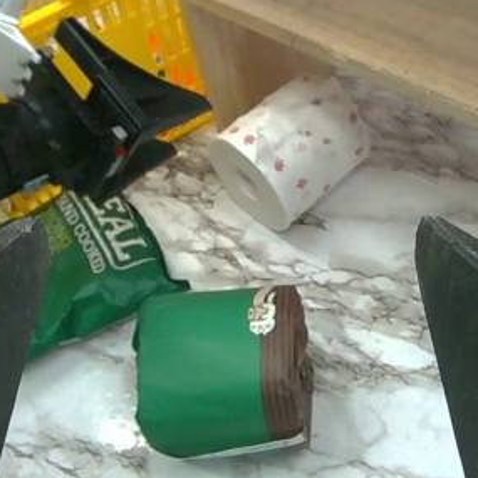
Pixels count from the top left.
To reach the green package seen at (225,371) in this image, which way should the roll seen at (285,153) go vertically?
a) up b) down
b
In terms of width, is the roll larger than 5cm?
a) No b) Yes
b
